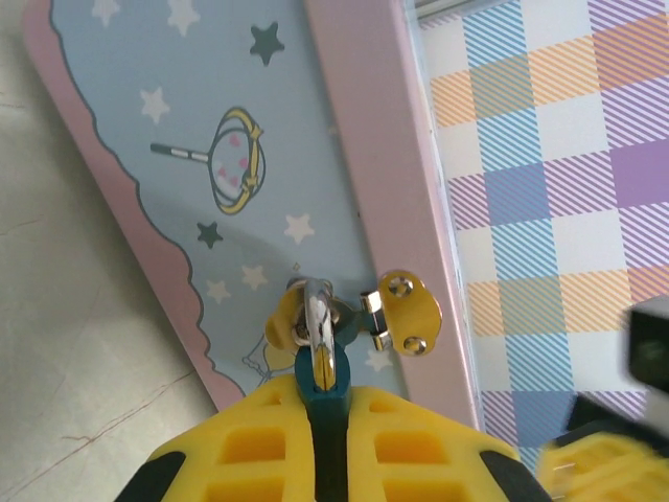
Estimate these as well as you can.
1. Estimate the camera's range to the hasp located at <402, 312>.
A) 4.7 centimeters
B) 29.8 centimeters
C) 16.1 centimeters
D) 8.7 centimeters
D
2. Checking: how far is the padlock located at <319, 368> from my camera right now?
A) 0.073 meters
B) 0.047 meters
A
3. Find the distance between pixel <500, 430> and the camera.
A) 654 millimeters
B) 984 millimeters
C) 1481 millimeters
A
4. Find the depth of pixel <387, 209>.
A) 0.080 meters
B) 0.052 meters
A
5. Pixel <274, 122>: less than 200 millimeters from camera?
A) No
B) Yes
B
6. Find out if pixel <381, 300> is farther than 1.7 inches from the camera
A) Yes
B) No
A
